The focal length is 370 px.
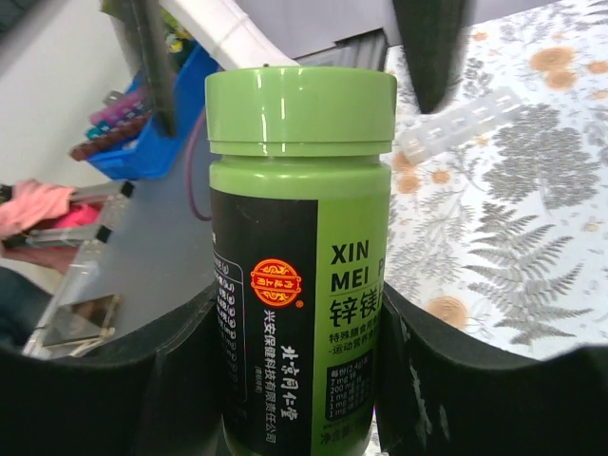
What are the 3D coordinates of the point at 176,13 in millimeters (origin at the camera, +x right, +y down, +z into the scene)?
(-130, -222, 376)

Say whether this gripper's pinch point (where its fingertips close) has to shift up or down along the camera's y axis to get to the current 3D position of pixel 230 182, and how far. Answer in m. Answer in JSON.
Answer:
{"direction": "up", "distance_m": 0.030}

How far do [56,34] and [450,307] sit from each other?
1.902 metres

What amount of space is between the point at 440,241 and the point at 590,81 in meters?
0.261

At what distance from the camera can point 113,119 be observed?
816mm

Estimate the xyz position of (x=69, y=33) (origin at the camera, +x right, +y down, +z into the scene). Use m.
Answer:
(-1.010, -0.855, 1.589)

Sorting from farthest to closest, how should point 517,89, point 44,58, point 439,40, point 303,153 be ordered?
point 44,58 → point 517,89 → point 439,40 → point 303,153

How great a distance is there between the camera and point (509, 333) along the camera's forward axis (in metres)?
0.334

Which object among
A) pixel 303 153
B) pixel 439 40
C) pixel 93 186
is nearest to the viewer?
pixel 303 153

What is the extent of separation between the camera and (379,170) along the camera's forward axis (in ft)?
0.289

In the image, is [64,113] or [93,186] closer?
[93,186]

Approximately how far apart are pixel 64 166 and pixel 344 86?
188.1 cm

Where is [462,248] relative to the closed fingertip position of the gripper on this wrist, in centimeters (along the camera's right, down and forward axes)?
(16.9, -0.2, 24.6)

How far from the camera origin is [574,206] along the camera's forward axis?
1.199 ft

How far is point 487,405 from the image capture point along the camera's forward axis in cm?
5.2

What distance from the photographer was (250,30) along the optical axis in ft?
1.293

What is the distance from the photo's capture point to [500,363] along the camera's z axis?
0.203 ft

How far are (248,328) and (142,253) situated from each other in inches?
24.29

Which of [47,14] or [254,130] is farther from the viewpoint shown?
[47,14]

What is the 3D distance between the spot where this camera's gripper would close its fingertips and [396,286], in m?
0.280

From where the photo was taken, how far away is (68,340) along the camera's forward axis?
1.996 ft

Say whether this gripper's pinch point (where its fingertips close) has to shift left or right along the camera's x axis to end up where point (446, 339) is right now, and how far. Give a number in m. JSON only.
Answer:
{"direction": "right", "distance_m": 0.032}

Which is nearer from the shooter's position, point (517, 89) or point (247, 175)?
point (247, 175)

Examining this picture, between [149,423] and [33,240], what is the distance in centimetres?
100.4

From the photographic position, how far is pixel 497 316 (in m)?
0.346

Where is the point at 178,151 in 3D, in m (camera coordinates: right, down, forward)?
(-0.264, -0.169, 0.780)

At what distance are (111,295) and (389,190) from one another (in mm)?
620
